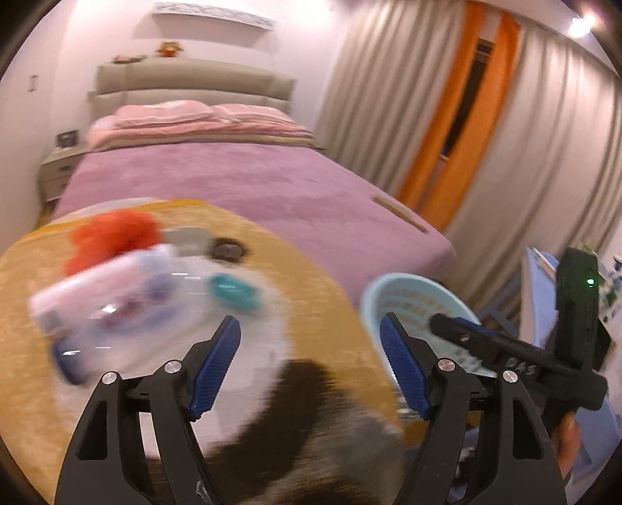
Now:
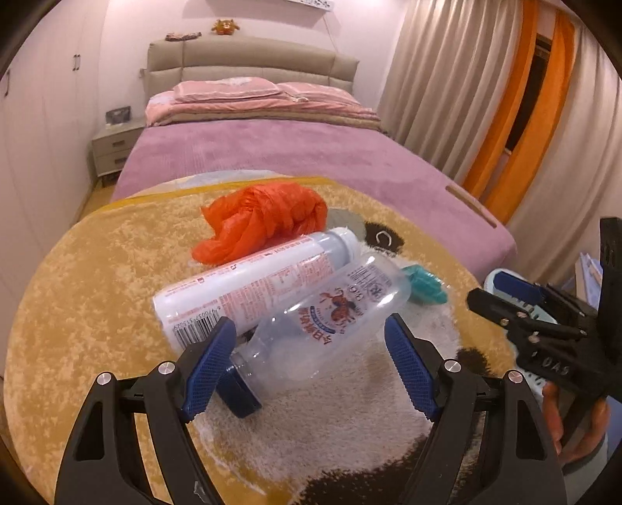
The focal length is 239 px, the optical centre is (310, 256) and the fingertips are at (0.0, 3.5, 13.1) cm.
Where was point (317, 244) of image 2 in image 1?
[128, 259]
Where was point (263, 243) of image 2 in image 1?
[99, 260]
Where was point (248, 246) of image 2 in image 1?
[90, 263]
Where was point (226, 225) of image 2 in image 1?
[77, 247]
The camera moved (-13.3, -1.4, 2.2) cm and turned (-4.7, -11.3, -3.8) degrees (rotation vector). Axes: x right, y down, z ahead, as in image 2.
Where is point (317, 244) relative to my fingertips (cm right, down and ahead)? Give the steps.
In image 1: (128, 259)
Lens distortion: too large to triangulate
Estimated depth ~ 18.2 cm
Right of the camera = (x - centre x) * depth / focal length = (317 - 310) * 18.2 / 239 = 0.5 cm
Down from the camera = (y - centre y) * depth / focal length = (244 - 256) * 18.2 / 239 = -0.9 cm
From the fingertips = (right, down, depth) - fingertips = (0.5, -0.9, 18.2) - (0.0, 3.5, 13.1) = (0.5, -4.4, 5.1) cm
Would the fingertips close on that exact spot? no
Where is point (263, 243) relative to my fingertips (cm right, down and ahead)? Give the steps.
In image 1: (99, 260)
Lens distortion: too large to triangulate
Estimated depth ~ 18.1 cm
Right of the camera = (x - centre x) * depth / focal length = (263 - 310) * 18.1 / 239 = -3.6 cm
Down from the camera = (y - centre y) * depth / focal length = (243 - 256) * 18.1 / 239 = -1.0 cm
From the fingertips = (right, down, depth) - fingertips = (-3.6, -1.0, 18.1) - (0.0, 3.5, 13.1) = (-3.6, -4.5, 5.0) cm
Would the fingertips close on that exact spot? no
